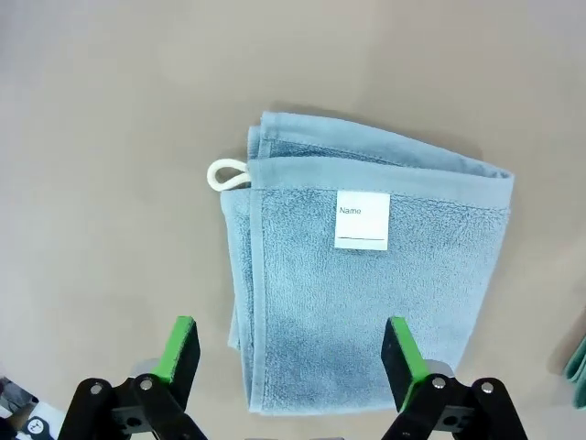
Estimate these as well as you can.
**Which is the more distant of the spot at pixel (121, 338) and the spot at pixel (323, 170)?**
The spot at pixel (121, 338).

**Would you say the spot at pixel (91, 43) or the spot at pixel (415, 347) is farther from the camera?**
The spot at pixel (91, 43).

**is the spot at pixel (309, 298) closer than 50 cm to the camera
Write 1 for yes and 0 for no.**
1

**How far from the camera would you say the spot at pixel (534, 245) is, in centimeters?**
20.2 cm.

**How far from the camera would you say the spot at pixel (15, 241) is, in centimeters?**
25.6 cm.

